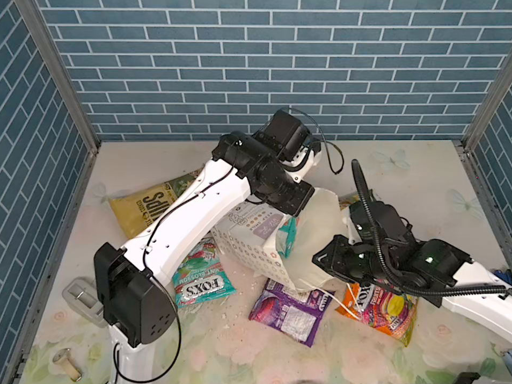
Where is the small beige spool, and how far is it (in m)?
(61, 356), 0.815 m
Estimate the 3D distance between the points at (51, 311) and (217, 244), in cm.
40.0
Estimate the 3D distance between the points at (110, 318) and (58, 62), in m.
0.769
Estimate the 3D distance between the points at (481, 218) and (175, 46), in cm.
93.4
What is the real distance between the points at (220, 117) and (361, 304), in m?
0.667
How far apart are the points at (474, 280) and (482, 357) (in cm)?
44.8
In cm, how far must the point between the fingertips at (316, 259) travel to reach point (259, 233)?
12.7
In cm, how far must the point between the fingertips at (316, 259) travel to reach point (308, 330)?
17.8
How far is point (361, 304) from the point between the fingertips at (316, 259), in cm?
19.1
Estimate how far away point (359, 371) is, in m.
0.821
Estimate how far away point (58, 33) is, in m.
0.990
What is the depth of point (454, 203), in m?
1.104
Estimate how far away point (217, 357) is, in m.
0.838
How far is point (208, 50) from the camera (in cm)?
102.4
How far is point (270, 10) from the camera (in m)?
0.942
